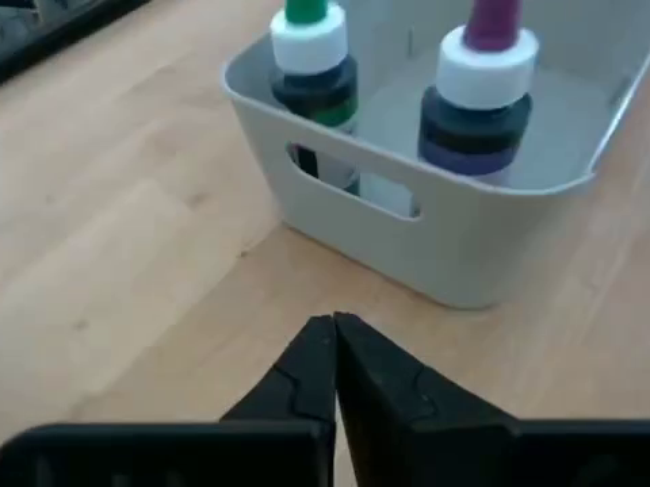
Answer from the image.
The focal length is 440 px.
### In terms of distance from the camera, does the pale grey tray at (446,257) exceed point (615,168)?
No

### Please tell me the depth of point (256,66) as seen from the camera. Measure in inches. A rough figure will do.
Roughly 7 inches.

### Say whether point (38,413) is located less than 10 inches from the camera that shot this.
Yes

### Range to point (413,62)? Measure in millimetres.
It's 301 millimetres away.

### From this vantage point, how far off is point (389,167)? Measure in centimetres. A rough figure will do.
Roughly 14 centimetres from the viewpoint.

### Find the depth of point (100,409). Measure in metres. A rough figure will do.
Its depth is about 0.18 metres.

